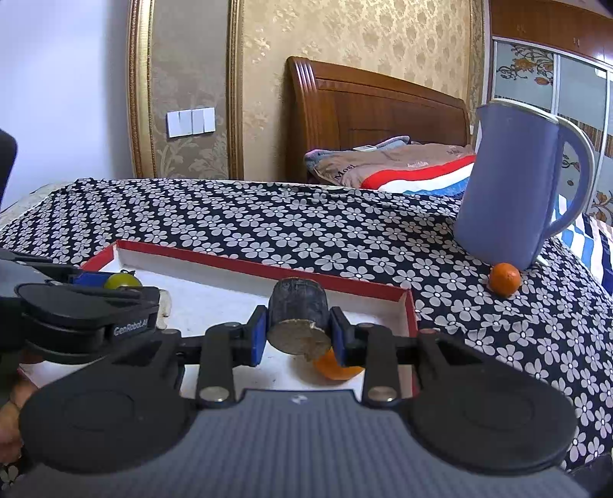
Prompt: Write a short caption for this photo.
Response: Gripper over a table in a bedroom

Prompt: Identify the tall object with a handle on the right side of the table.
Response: It is a blue-grey jug with a pale rim and handle.

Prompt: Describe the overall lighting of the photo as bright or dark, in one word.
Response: Bright

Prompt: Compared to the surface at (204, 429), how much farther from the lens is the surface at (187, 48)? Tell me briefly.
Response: About 0.716 meters.

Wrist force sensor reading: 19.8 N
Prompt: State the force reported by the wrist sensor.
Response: 19.8 N

